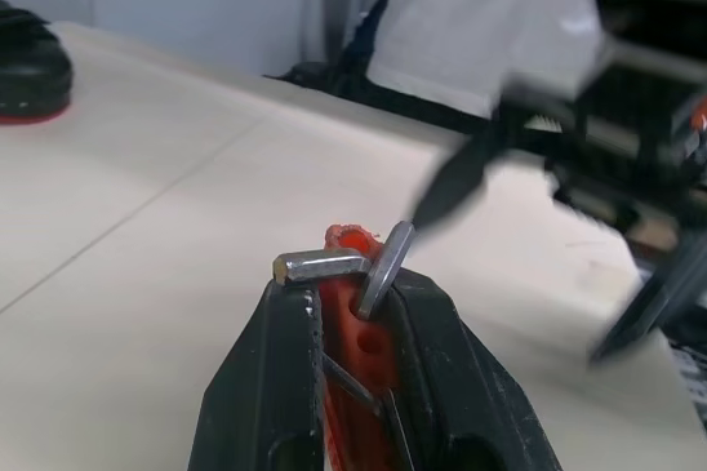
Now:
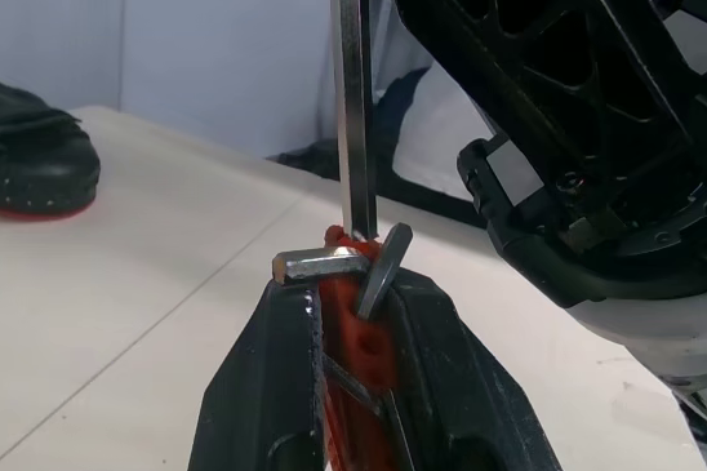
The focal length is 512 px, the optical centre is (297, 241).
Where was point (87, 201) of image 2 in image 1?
[59, 107]
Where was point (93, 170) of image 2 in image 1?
[64, 74]
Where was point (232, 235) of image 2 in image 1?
[208, 138]
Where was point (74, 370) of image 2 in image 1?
[52, 249]
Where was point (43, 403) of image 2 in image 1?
[23, 275]
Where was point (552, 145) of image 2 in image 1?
on the gripper
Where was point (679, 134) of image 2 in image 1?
moved
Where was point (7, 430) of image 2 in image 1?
out of view
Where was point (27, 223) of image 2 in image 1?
[1, 126]
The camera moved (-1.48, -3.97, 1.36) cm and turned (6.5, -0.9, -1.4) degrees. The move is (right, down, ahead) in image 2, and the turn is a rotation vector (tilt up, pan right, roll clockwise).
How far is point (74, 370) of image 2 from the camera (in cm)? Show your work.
Match in image 1: (52, 249)
Lens distortion: small
Corrected for the turn = (52, 249) rotated by (-6.5, 0.9, 1.4) degrees = (59, 301)
Parallax in y = 301 - 370 = -69 px
Pixels from centre = 301 - 241 = 60 px
Depth = (focal length × move down - pixels from centre × move ahead) / parallax = (512 × (-3.97) - 60 × 1.36) / (-69) = (-2032.64 - 81.6) / (-69) = -2114.24 / (-69) = 30.6 cm
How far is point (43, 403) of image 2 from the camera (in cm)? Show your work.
Match in image 1: (23, 275)
Lens distortion: small
Corrected for the turn = (23, 275) rotated by (-6.5, 0.9, 1.4) degrees = (28, 327)
Parallax in y = 327 - 403 = -76 px
Pixels from centre = 327 - 241 = 86 px
Depth = (focal length × move down - pixels from centre × move ahead) / parallax = (512 × (-3.97) - 86 × 1.36) / (-76) = (-2032.64 - 116.96) / (-76) = -2149.6 / (-76) = 28.3 cm
